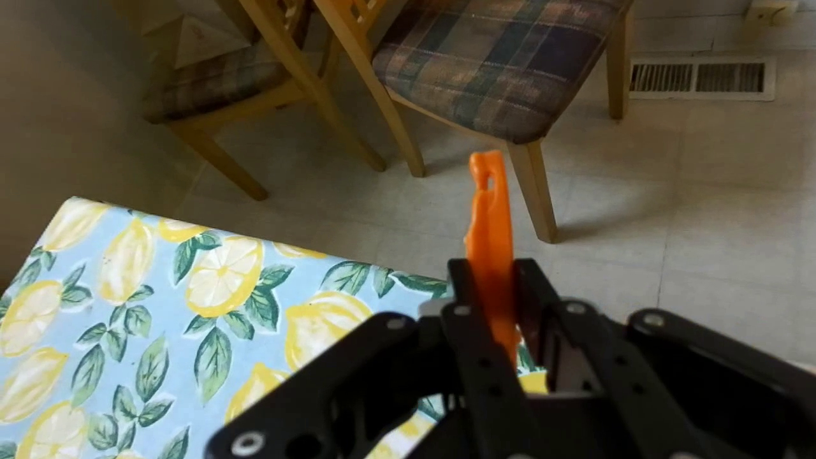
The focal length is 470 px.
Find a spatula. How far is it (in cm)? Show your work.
Position in the image: (491, 216)
Edges: (469, 262), (513, 258)
Size in the image = √((513 − 469)² + (262 − 258)²) = 44 px
Real size ≈ 1.6 cm
Depth = focal length × real size ÷ size in the image = 470 × 1.6 ÷ 44 = 17.1 cm
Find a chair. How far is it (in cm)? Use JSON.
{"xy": [503, 64], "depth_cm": 80.3}
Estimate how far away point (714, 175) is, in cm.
106.6
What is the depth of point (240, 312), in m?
0.383
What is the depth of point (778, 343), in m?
0.885
